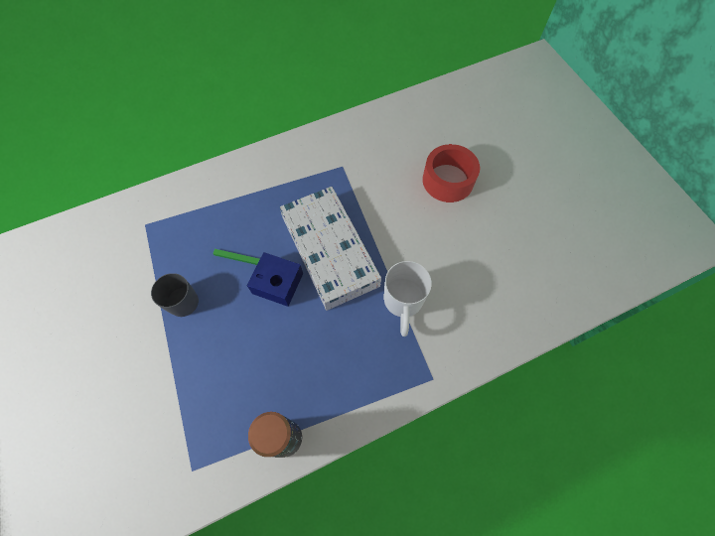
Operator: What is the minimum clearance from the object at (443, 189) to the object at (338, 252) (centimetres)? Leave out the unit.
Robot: 17.0
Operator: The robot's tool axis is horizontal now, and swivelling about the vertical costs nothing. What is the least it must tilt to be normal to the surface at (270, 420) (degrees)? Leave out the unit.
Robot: 89
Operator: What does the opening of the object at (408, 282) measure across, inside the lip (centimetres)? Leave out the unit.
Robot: 7.0
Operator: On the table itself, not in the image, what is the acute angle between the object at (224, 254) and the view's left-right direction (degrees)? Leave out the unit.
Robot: 13
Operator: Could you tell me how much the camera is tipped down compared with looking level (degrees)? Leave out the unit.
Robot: 66
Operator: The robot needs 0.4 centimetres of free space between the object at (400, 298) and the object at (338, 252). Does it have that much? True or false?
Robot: true
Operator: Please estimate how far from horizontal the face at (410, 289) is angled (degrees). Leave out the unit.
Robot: 0
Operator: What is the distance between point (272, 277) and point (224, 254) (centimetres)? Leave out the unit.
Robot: 11.4
